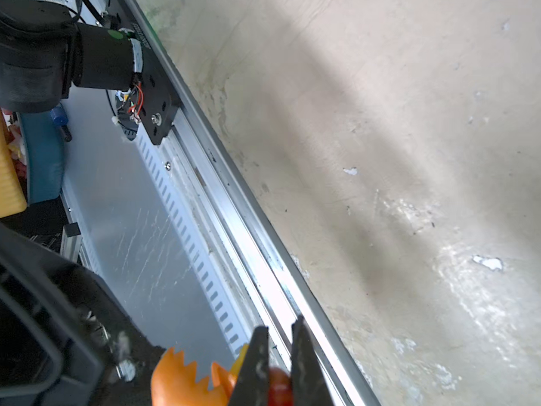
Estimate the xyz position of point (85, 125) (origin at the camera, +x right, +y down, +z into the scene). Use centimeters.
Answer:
(-33.4, -13.4, 53.0)

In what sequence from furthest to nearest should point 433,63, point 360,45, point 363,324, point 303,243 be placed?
1. point 303,243
2. point 363,324
3. point 360,45
4. point 433,63

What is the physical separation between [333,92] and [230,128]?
0.349ft

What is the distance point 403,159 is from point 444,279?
6.1 centimetres

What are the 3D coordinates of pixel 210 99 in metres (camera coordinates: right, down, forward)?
(-0.055, -0.090, 0.264)

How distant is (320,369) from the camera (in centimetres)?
7.9

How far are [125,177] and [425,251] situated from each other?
41.4cm

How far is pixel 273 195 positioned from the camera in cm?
23.0

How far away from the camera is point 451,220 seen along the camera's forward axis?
0.143m

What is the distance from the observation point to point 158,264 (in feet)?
1.314

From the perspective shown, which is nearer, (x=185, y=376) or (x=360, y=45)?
(x=185, y=376)

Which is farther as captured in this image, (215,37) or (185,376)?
(215,37)

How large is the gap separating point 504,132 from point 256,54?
0.165 metres

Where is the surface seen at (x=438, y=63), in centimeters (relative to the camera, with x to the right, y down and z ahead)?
(8.1, -6.3, 13.3)

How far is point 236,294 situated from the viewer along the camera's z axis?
28.8 centimetres

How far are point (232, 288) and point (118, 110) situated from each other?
0.293 meters

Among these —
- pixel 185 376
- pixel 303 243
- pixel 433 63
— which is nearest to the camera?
pixel 185 376

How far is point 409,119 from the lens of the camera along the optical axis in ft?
0.482

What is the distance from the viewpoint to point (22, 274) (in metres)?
0.105

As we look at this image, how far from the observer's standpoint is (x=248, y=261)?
26.9 centimetres

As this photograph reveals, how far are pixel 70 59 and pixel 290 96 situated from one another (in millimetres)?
230

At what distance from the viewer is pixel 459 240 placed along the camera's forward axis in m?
0.143

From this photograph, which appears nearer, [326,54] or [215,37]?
[326,54]
